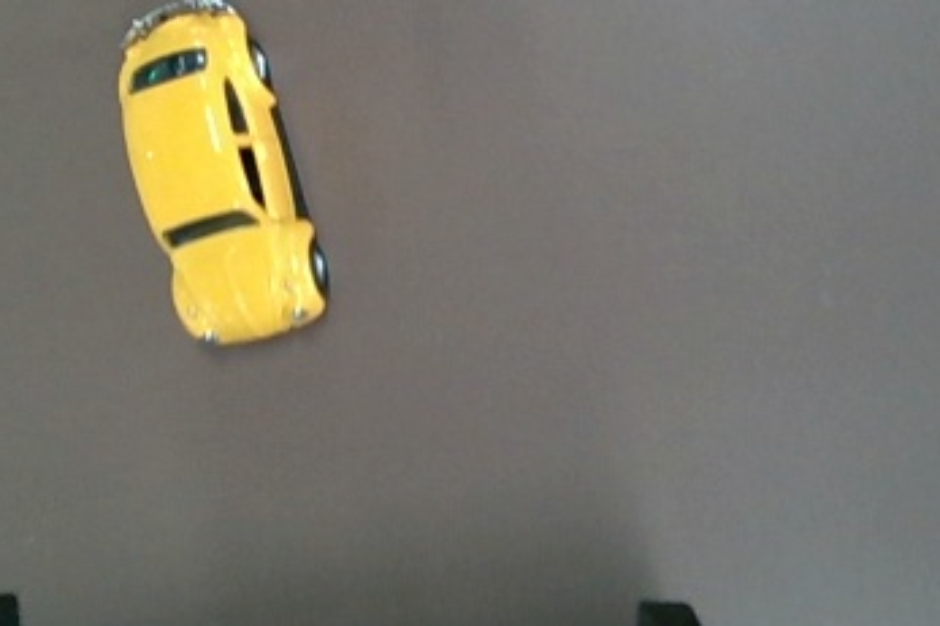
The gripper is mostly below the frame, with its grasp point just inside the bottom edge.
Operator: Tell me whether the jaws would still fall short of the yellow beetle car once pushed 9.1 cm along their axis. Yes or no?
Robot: Yes
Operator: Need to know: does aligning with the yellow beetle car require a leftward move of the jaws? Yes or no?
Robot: Yes
